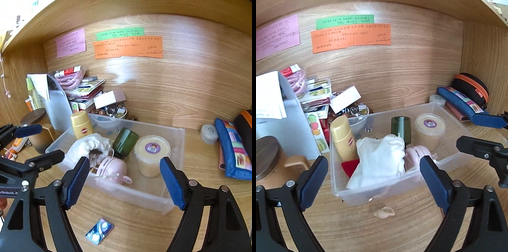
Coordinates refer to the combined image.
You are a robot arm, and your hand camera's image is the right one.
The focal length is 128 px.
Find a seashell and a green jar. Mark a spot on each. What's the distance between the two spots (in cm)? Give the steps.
Seashell: pixel (384, 212), depth: about 16.1 cm
Green jar: pixel (400, 127), depth: about 24.4 cm
Gap across the image: about 13.4 cm
Depth gap = 24.4 - 16.1 = 8.3 cm
Distance = sqrt(gap across the image^2 + depth gap^2) = sqrt(13.4^2 + 8.3^2) = 15.8 cm
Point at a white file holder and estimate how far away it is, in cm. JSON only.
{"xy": [291, 117], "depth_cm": 20.5}
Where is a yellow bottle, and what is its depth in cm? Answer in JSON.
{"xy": [343, 140], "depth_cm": 20.6}
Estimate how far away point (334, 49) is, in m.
0.272
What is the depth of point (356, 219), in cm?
16.5
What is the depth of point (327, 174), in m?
0.237
